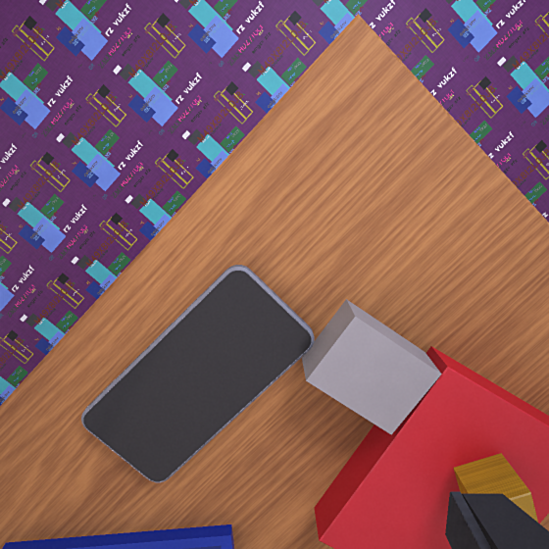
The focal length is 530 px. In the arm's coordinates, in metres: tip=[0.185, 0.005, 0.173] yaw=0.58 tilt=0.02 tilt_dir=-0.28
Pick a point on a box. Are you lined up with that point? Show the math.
Box: at (423, 459)
Going straight down, the gripper lands at: (245, 235)
Gap right in the image ≈ 0.111 m
Gap up in the image ≈ -0.134 m
Image right, in the arm's axes = (cos(yaw), sin(yaw)) = (cos(0.58), sin(0.58)) = (0.836, 0.548)
Image up, in the arm's axes = (-sin(yaw), cos(yaw)) = (-0.548, 0.836)
Move = gap right × image right + gap up × image up = 0.111 × (0.836, 0.548) + (-0.134) × (-0.548, 0.836) = (0.166, -0.051) m
Goal = tip + move = (0.185, 0.005) + (0.166, -0.051) = (0.351, -0.046) m
Length of the move = √(0.166² + (-0.051)²) = 0.174 m
Lined up (within 0.02 m)? 0.174 ≥ 0.02, so no
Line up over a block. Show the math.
Block: at (369, 368)
Going straight down, the gripper lands at: (245, 235)
Gap right in the image ≈ 0.073 m
Gap up in the image ≈ -0.073 m
Image right, in the arm's axes = (cos(yaw), sin(yaw)) = (cos(0.58), sin(0.58)) = (0.836, 0.548)
Image up, in the arm's axes = (-sin(yaw), cos(yaw)) = (-0.548, 0.836)
Move = gap right × image right + gap up × image up = 0.073 × (0.836, 0.548) + (-0.073) × (-0.548, 0.836) = (0.101, -0.021) m
Goal = tip + move = (0.185, 0.005) + (0.101, -0.021) = (0.286, -0.016) m
Length of the move = √(0.101² + (-0.021)²) = 0.103 m
Lined up to begin with (within 0.02 m)? 0.103 ≥ 0.02, so no
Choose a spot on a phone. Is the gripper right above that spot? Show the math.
Phone: at (198, 374)
Going straight down, the gripper lands at: (245, 235)
Gap right in the image ≈ -0.030 m
Gap up in the image ≈ -0.089 m
Image right, in the arm's axes = (cos(yaw), sin(yaw)) = (cos(0.58), sin(0.58)) = (0.836, 0.548)
Image up, in the arm's axes = (-sin(yaw), cos(yaw)) = (-0.548, 0.836)
Move = gap right × image right + gap up × image up = -0.030 × (0.836, 0.548) + (-0.089) × (-0.548, 0.836) = (0.024, -0.091) m
Goal = tip + move = (0.185, 0.005) + (0.024, -0.091) = (0.209, -0.086) m
Length of the move = √(0.024² + (-0.091)²) = 0.094 m
Lined up (within 0.02 m)? 0.094 ≥ 0.02, so no
